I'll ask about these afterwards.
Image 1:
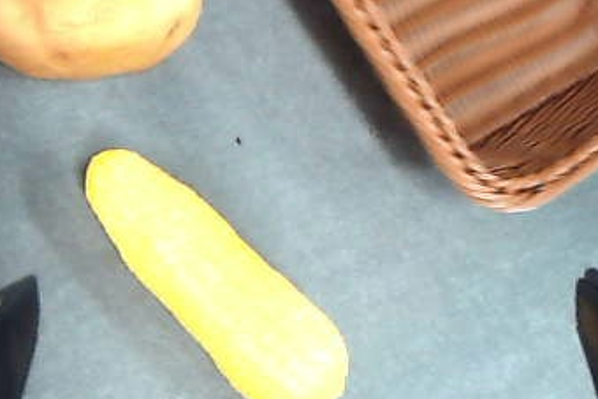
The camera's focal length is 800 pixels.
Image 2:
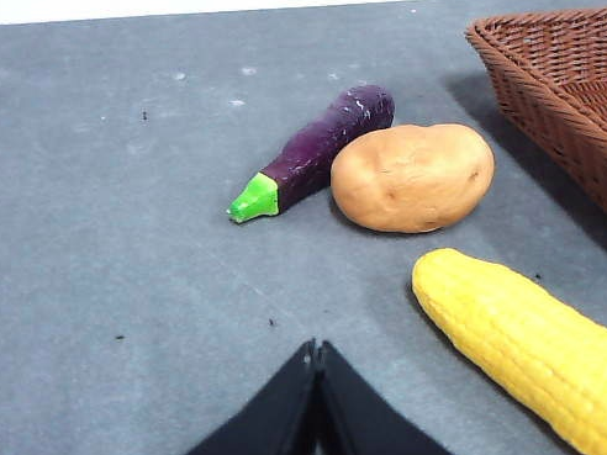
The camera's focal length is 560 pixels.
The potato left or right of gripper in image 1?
Left
